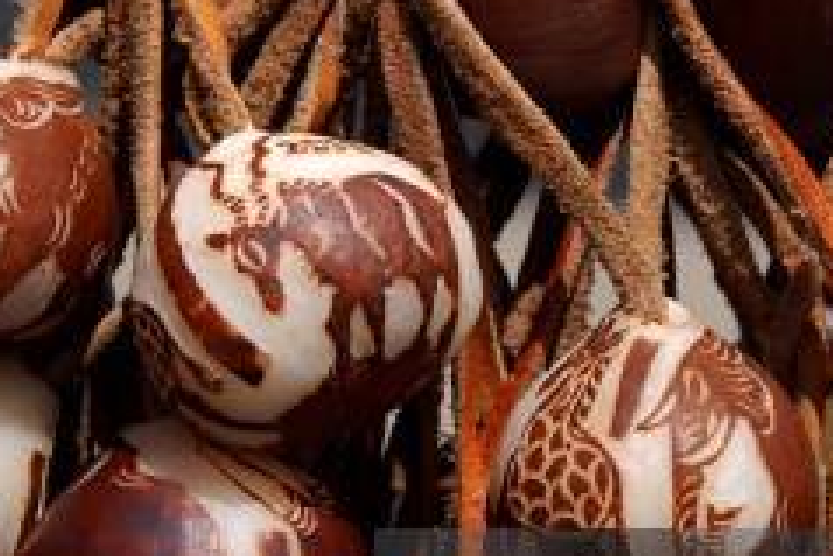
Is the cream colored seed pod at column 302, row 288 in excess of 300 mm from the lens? Yes.
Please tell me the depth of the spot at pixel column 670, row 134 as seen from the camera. 546 mm.
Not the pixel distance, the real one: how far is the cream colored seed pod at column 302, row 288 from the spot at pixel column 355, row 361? 10 mm.
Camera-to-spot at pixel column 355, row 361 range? 504 mm.
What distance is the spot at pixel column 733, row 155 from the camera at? 551 mm.
